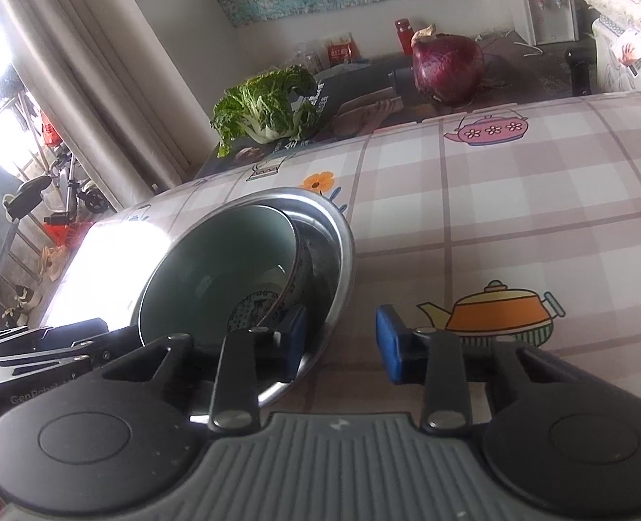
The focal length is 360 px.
**Question:** Estimate how far from the lens the steel bowl seen at (335, 243) is.
Options: 41.7cm | 66.2cm | 26.3cm | 16.6cm
**Answer:** 16.6cm

**Question:** Estimate how far from the lens point (116, 52) is.
Options: 127.9cm | 243.7cm
**Answer:** 127.9cm

**Question:** Estimate how far from the lens the teal bowl seen at (217, 251) is.
Options: 87.4cm | 43.4cm | 175.9cm | 21.5cm
**Answer:** 21.5cm

**Question:** Estimate how far from the lens point (49, 209) is.
Options: 191.0cm | 40.4cm | 87.8cm
**Answer:** 191.0cm

**Question:** Estimate how far from the lens point (50, 233) is.
Options: 375.9cm | 177.2cm
**Answer:** 177.2cm

**Question:** Estimate how far from the lens point (385, 224) is.
Options: 13.2cm | 6.9cm | 49.0cm | 25.4cm
**Answer:** 25.4cm

**Question:** how far is it point (610, 297) to point (50, 233)
Options: 120.3cm | 59.3cm | 244.1cm
**Answer:** 244.1cm

